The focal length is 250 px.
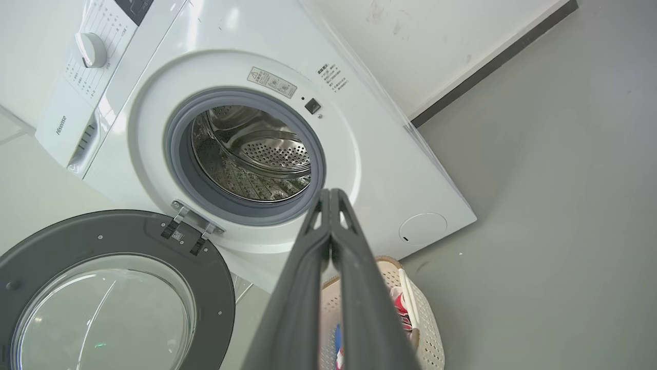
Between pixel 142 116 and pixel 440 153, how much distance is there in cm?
85.1

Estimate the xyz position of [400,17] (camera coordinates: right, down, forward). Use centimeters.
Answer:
(25.3, -56.3, 86.3)

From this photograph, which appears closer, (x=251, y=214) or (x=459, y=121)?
(x=251, y=214)

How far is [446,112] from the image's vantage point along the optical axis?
1008 mm

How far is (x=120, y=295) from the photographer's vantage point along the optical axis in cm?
48.7

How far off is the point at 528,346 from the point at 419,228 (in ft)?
0.93

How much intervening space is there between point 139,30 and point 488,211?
0.80 m

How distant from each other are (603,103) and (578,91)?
0.09 metres

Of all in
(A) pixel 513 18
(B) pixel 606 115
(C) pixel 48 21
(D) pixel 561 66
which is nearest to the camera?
(C) pixel 48 21

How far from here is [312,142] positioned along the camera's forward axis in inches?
19.74

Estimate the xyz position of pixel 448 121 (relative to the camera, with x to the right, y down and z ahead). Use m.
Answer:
(0.465, -0.228, 0.959)

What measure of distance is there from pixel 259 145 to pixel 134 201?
0.43 meters

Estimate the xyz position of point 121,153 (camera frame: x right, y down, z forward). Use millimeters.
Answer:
(-425, -57, 515)

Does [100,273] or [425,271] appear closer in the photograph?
[100,273]

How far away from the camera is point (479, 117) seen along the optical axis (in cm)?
84.8

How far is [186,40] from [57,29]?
0.24 m

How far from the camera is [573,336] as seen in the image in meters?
0.38

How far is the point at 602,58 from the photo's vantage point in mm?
632

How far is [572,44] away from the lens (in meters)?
0.74

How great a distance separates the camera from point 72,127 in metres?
0.49

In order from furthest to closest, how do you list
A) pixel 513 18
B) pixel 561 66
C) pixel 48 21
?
pixel 513 18
pixel 561 66
pixel 48 21

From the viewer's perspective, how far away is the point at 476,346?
465 millimetres

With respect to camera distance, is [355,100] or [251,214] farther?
[251,214]
